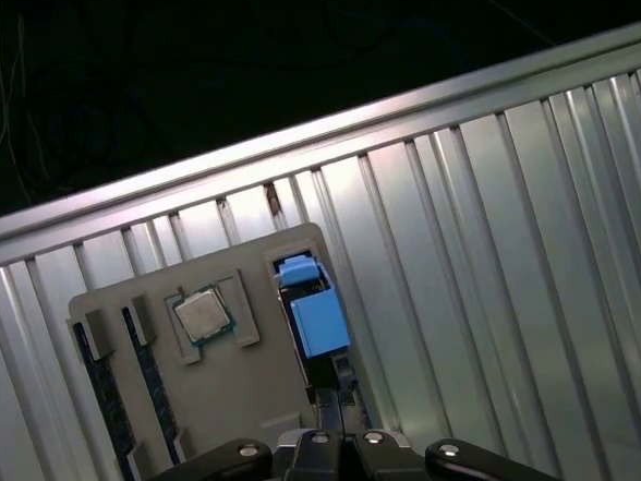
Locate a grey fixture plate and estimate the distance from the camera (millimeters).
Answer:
(241,381), 339 millimeters

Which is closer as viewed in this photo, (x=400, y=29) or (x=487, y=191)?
(x=487, y=191)

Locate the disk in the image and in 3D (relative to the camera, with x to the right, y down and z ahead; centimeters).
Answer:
(314,315), at (-0.3, 3.3, 18.9)

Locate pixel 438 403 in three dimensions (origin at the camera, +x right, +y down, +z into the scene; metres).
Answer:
(0.098, 0.135, 0.358)

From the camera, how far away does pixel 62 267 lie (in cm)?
33.7

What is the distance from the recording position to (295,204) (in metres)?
0.348

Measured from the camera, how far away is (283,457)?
0.112 m

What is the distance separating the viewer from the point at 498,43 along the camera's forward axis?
3.821 feet

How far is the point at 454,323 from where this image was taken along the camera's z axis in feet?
1.171

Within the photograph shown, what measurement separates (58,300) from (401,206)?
0.286m

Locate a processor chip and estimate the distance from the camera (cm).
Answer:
(203, 313), 32.4 cm

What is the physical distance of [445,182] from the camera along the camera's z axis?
0.355m

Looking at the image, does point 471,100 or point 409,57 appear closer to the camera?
point 471,100

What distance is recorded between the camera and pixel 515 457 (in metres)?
0.362

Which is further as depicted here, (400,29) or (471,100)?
(400,29)

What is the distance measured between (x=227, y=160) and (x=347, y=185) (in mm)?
98

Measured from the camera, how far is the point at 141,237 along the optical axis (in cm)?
34.1

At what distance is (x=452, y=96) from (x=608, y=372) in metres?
0.267

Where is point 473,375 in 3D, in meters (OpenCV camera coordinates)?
(0.127, 0.112, 0.359)

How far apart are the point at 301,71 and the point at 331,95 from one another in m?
0.102
